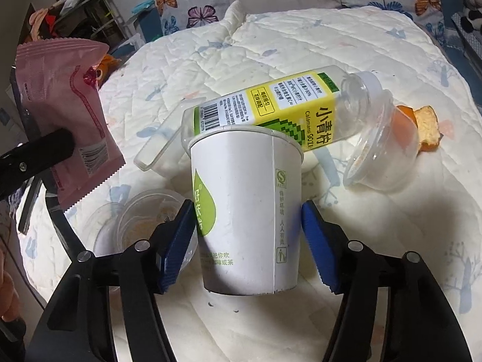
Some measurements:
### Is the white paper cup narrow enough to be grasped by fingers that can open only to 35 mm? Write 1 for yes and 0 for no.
0

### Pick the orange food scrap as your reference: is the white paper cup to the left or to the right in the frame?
left

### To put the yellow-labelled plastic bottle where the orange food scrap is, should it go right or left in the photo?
right

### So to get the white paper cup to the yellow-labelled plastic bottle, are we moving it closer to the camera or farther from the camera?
farther

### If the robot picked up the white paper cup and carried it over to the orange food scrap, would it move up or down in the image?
up

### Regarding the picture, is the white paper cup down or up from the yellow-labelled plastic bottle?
down

